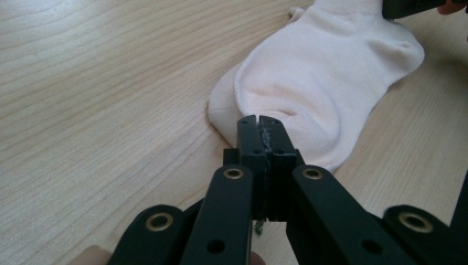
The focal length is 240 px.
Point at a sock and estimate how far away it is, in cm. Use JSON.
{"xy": [314, 77], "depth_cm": 14.1}
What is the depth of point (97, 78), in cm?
12.6
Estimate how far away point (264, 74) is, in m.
0.128
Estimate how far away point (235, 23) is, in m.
0.178
